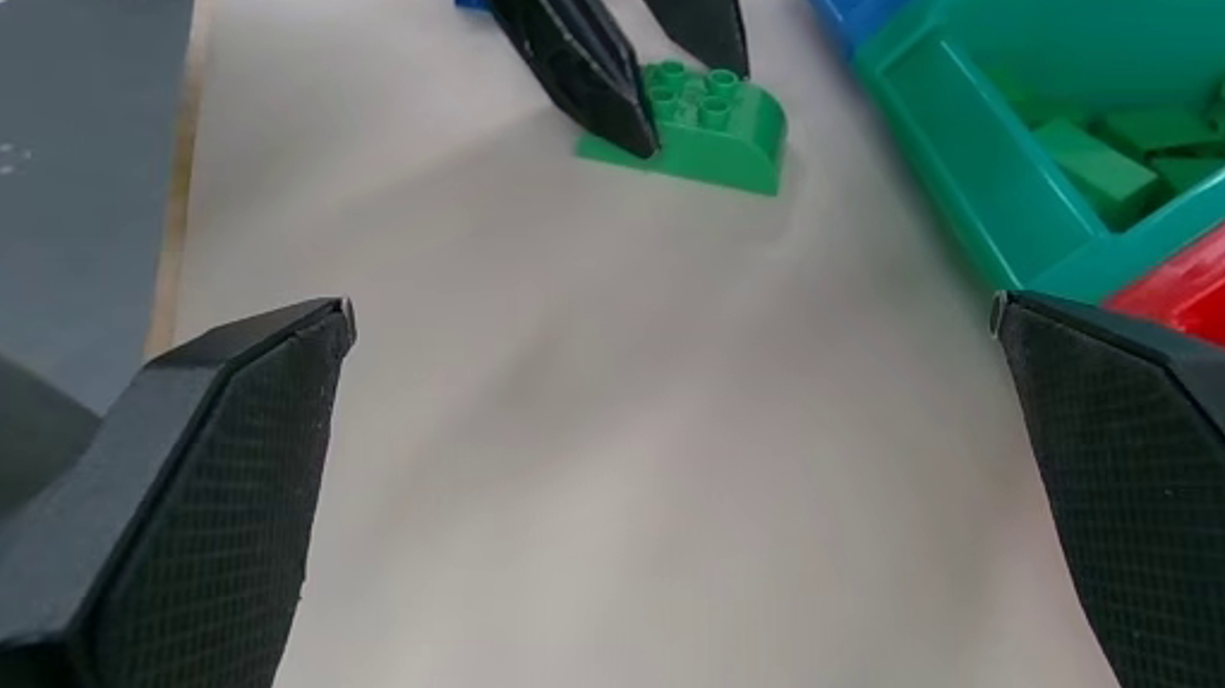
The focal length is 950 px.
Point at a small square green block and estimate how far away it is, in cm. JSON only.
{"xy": [720, 121], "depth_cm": 27.5}
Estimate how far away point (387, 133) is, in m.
0.29
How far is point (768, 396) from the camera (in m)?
0.23
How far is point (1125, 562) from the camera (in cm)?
7.8
